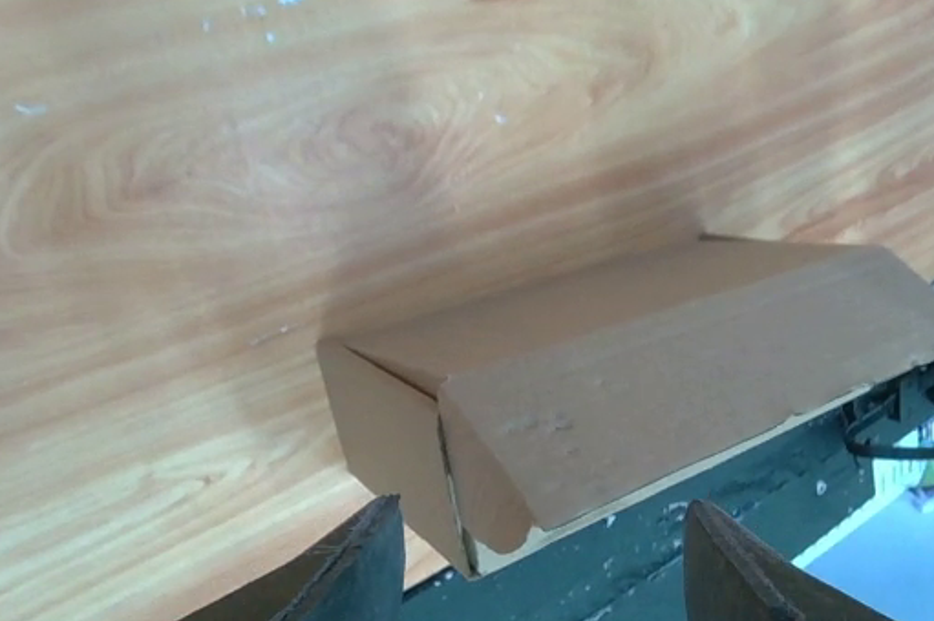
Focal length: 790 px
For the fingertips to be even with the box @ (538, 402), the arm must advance 0.048 meters.
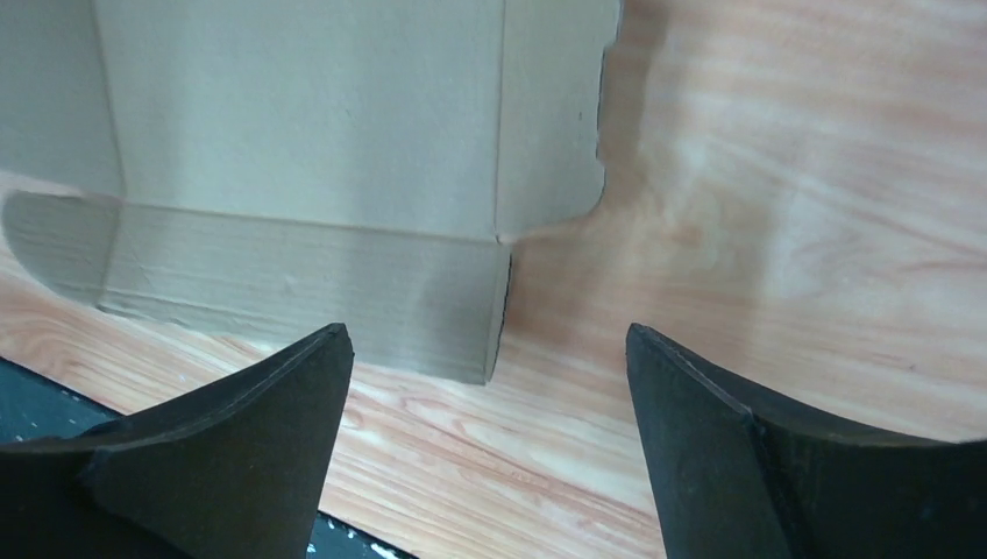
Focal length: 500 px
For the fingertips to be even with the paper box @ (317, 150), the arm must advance 0.072 meters.
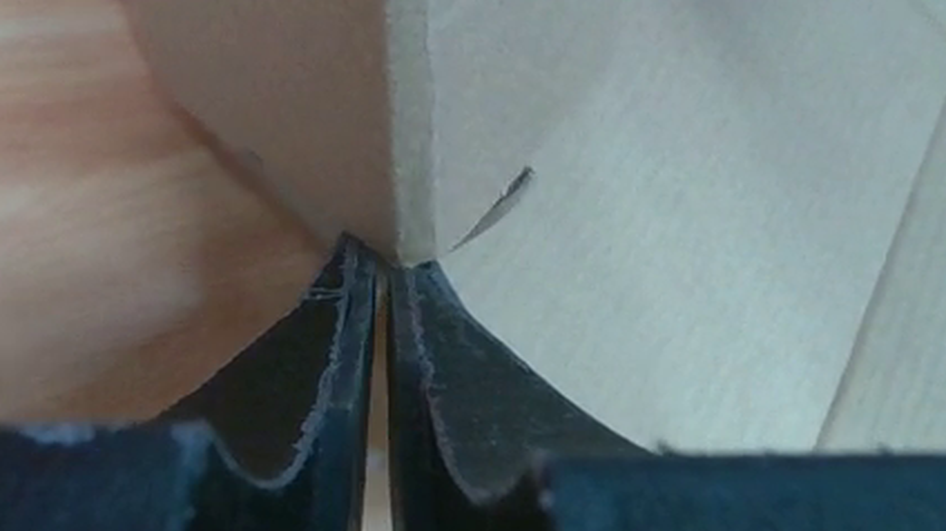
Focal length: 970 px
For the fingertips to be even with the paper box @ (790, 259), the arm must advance 0.030 meters.
